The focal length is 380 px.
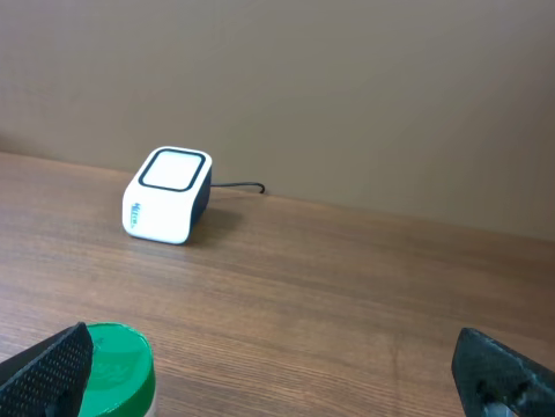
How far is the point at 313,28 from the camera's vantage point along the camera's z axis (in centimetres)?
52.8

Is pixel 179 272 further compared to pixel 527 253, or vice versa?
pixel 527 253

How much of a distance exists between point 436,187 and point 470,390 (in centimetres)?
55.1

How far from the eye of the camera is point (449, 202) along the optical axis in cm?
60.1

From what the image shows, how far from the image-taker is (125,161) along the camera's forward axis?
2.180ft

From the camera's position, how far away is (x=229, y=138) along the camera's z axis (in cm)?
61.6

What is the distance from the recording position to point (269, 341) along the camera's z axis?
0.345 meters

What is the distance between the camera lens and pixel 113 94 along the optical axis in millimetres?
616

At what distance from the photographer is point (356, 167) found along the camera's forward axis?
0.601 meters

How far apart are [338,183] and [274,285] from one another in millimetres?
257

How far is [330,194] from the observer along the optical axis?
62.8 cm

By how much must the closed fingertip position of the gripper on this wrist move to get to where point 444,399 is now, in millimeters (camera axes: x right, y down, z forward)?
(139, 122, 214)

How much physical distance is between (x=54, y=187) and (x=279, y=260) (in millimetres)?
383

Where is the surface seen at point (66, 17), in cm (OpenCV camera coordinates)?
(-33.0, -29.8, 57.7)

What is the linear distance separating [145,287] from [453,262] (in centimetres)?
39.3

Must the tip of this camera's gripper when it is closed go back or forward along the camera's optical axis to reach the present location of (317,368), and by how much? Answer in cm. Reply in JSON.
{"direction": "forward", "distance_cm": 22.7}

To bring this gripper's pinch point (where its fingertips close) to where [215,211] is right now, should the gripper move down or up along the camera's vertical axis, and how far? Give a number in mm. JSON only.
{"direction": "up", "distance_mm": 30}

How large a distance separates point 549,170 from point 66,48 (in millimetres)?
774

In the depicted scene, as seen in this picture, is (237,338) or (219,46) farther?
(219,46)

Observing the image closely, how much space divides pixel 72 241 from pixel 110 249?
0.051m

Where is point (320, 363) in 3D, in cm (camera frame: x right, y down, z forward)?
(3.8, 13.5, 32.8)

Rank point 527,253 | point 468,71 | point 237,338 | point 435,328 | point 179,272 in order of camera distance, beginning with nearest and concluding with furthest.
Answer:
point 237,338 → point 435,328 → point 179,272 → point 468,71 → point 527,253

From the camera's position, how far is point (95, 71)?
0.605 meters

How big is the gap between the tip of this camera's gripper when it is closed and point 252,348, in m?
0.257

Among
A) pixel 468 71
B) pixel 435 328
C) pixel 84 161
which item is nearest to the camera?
pixel 435 328

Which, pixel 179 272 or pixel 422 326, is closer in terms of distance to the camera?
pixel 422 326

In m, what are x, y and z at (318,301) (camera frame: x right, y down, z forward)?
(0.044, 0.100, 0.403)
